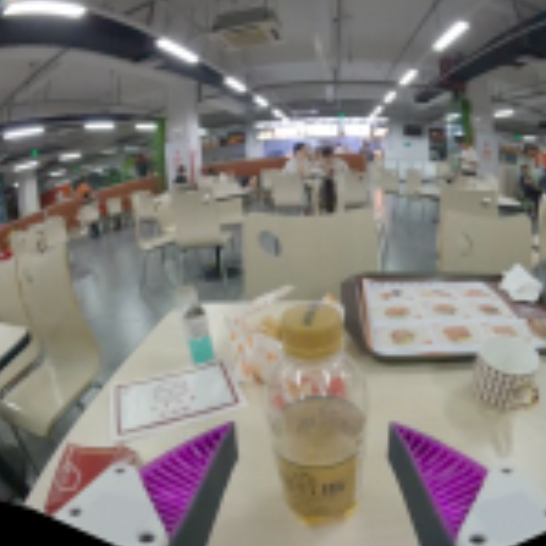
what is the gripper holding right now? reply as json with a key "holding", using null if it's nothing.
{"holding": null}
Give me the depth of the cap near [309, 335].
approx. 14.3 cm
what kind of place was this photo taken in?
a cafeteria or food court
Work out how far the patterned cup near [503, 371] is from the flat card near [174, 397].
approx. 38.3 cm
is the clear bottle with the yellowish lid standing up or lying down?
it's standing upright on the table.
For the tray near [456, 283] and the flat card near [174, 397], which is farther from the camera?
the tray
What's the depth to the patterned cup near [503, 371]?
approx. 25.2 cm
